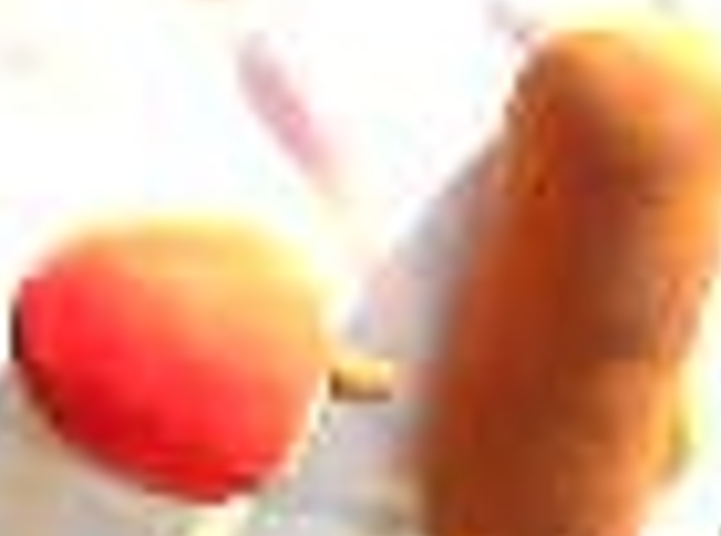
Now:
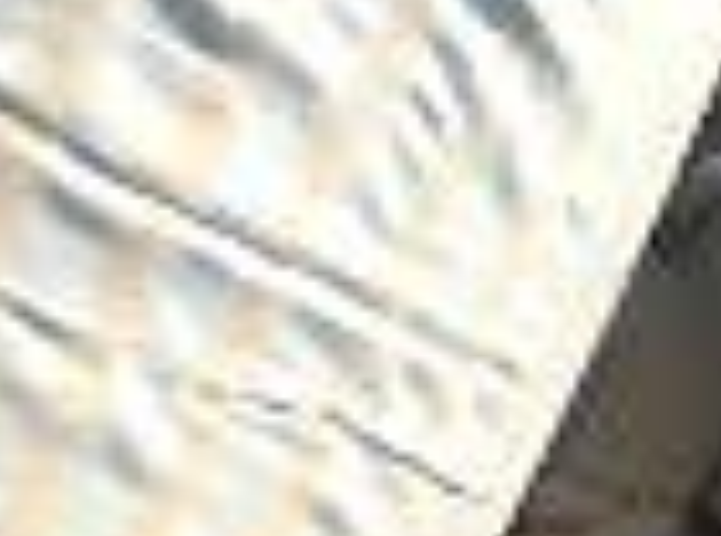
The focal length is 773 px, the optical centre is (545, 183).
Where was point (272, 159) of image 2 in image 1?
hidden
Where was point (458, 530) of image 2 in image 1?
out of view
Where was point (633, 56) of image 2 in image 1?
out of view
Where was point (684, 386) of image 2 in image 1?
out of view
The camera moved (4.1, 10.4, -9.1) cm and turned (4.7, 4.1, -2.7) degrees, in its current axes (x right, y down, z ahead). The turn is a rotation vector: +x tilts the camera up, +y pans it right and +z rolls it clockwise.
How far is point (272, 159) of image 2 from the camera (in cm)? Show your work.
In image 1: hidden, so can't triangulate
Depth by eye ≈ 34.7 cm
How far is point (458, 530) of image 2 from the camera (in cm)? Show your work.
In image 1: out of view, so can't triangulate
Depth by eye ≈ 45.4 cm
